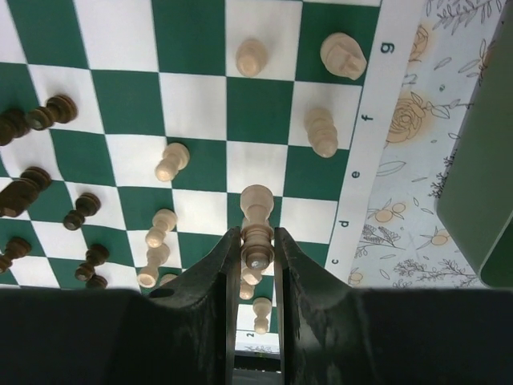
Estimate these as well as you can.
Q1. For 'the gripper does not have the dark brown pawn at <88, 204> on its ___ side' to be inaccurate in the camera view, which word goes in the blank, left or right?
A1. left

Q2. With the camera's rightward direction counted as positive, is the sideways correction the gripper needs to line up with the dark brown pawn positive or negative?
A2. negative

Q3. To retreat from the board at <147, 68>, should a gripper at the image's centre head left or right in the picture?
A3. right

